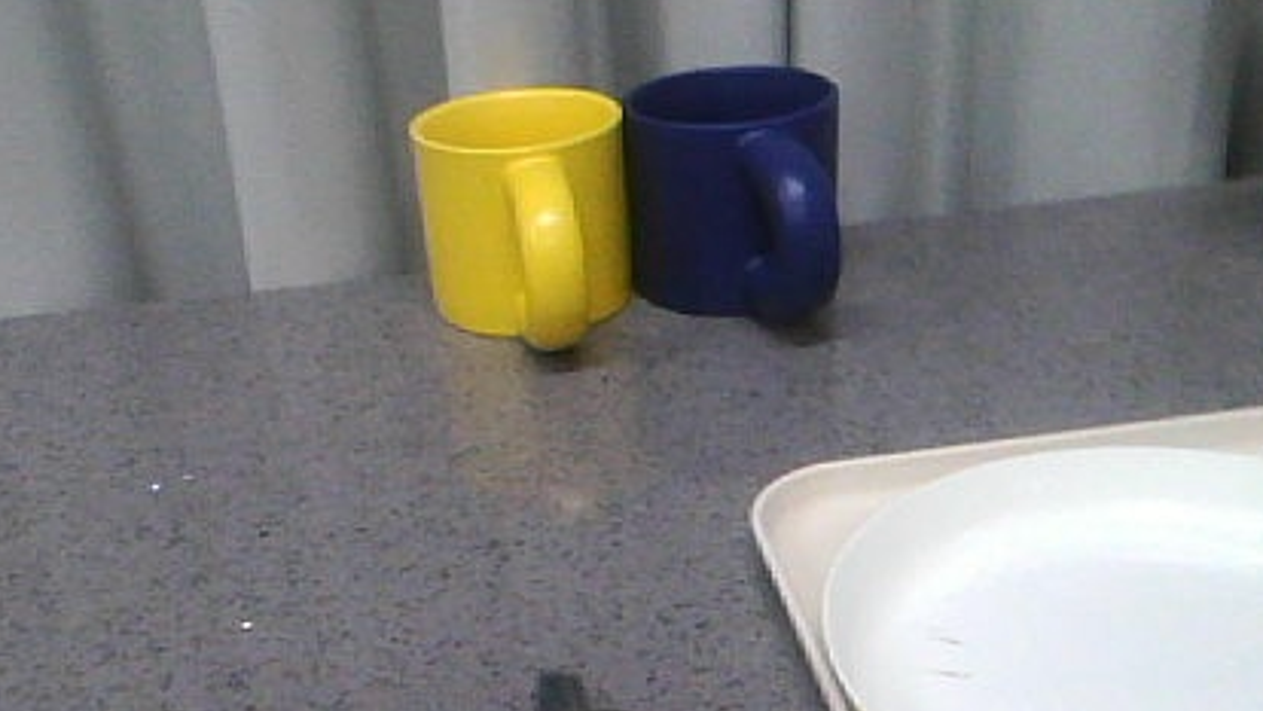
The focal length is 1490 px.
(1) Depth estimate for the blue mug at x=730, y=144, please. Answer in inches. Digits only.
Solution: 22.7
(2) In the real world, how wide is the yellow mug at x=520, y=178 in inches? Digits only.
Solution: 3.2
(3) Work out how far the blue mug at x=730, y=144 is from the round white plate at x=1185, y=678. Answer in inches. Digits only.
Solution: 10.9
(4) i need the depth for the round white plate at x=1185, y=678
Answer in inches. Digits only.
Solution: 15.1
